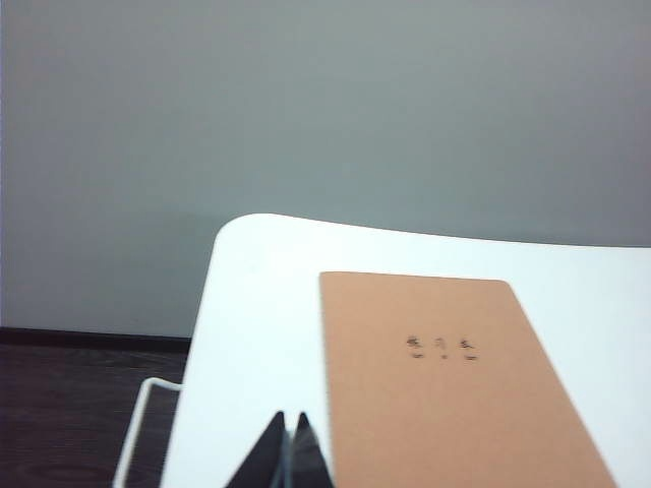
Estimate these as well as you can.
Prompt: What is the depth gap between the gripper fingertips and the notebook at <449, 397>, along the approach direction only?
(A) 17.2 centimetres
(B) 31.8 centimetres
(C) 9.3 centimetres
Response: (A)

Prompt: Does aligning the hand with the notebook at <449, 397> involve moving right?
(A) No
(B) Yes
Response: (B)

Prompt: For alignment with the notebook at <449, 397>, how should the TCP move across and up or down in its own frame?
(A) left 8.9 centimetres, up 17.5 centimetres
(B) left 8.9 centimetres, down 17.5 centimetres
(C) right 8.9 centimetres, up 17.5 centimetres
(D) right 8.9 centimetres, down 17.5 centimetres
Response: (D)

